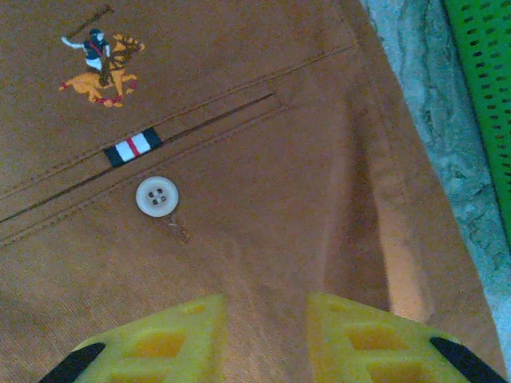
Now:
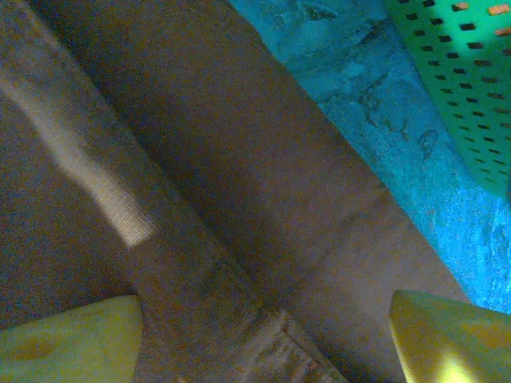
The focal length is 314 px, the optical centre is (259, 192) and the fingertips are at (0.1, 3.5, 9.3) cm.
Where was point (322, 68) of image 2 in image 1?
[455, 203]
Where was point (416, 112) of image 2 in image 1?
[495, 239]
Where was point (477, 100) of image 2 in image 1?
out of view
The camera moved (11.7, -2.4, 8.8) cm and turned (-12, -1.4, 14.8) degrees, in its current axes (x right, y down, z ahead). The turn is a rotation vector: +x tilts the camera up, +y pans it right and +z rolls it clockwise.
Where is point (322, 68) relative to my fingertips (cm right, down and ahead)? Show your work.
Match in image 1: (455, 203)
Lens distortion: small
Corrected for the turn = (455, 203) rotated by (12, 1.4, -14.8) degrees = (460, 83)
Shift in x = 460 − 322 = 138 px
Pixels from centre = 460 − 259 = 201 px
Depth = (focal length × move right − pixels from centre × move ahead) ÷ shift = (314 × 11.7 − 201 × 8.8) ÷ 138 = (3673.8 − 1768.8) ÷ 138 = 1905 ÷ 138 = 13.8 cm
Right of the camera = (x − centre x) × depth ÷ focal length = (322 − 259) × 13.8 ÷ 314 = 2.8 cm
Down from the camera = (y − centre y) × depth ÷ focal length = (68 − 192) × 13.8 ÷ 314 = -5.4 cm
Offset = (right, down, depth) − fingertips = (2.8, -5.4, 13.8) − (0.1, 3.5, 9.3) = (2.7, -8.9, 4.5) cm
Between the fingers? no
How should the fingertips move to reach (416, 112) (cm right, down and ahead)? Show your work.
Match in image 1: (495, 239)
Lens distortion: small
Corrected for the turn = (495, 239) rotated by (12, 1.4, -14.8) degrees = (506, 109)
Shift in x = 506 − 416 = 90 px
Pixels from centre = 506 − 259 = 247 px
Depth = (focal length × move right − pixels from centre × move ahead) ÷ shift = (314 × 11.7 − 247 × 8.8) ÷ 90 = (3673.8 − 2173.6) ÷ 90 = 1500.2 ÷ 90 = 16.7 cm
Right of the camera = (x − centre x) × depth ÷ focal length = (416 − 259) × 16.7 ÷ 314 = 8.3 cm
Down from the camera = (y − centre y) × depth ÷ focal length = (112 − 192) × 16.7 ÷ 314 = -4.3 cm
Offset = (right, down, depth) − fingertips = (8.3, -4.3, 16.7) − (0.1, 3.5, 9.3) = (8.2, -7.8, 7.4) cm
Between the fingers? no
